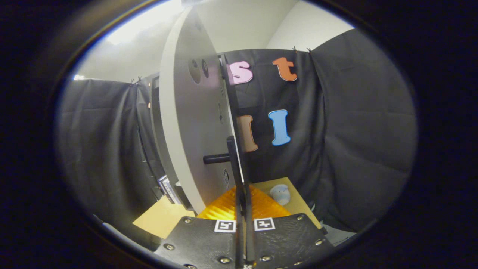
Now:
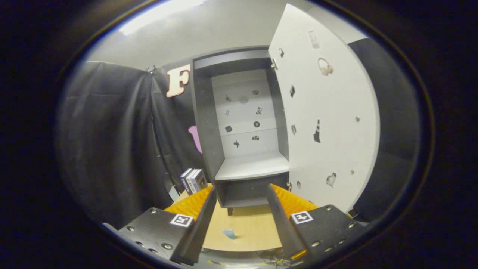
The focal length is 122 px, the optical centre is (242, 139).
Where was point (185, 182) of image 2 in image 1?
[162, 185]
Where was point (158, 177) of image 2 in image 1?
[145, 180]
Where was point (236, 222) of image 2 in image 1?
hidden
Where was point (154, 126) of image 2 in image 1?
[139, 134]
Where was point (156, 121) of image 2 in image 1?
[141, 129]
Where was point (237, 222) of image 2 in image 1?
hidden
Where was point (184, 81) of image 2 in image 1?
hidden
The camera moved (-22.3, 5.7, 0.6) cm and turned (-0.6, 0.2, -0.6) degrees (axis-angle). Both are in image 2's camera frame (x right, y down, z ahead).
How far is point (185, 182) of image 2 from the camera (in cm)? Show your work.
Match in image 1: (162, 185)
Lens distortion: too large to triangulate
Estimated depth ~ 67.0 cm
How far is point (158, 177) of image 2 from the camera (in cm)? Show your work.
Match in image 1: (145, 180)
Lens distortion: too large to triangulate
Estimated depth ~ 84.9 cm
